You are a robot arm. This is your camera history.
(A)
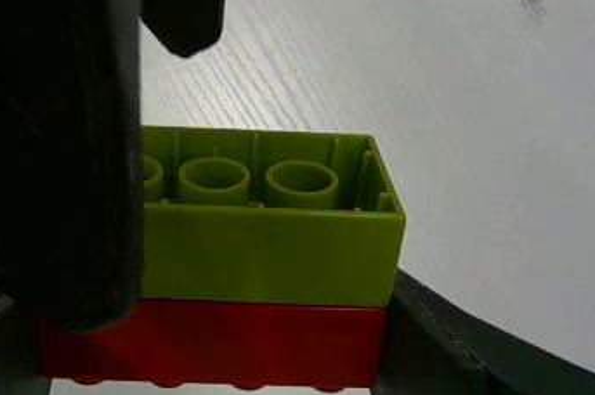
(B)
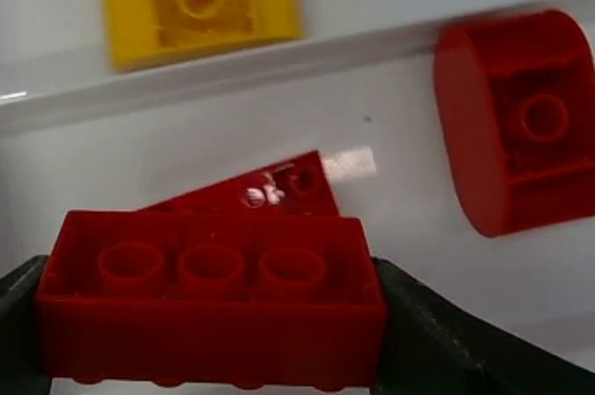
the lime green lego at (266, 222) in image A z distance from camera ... 11.3 cm
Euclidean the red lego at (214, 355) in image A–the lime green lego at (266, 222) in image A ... 3.0 cm
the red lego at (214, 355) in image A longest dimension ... 6.2 cm
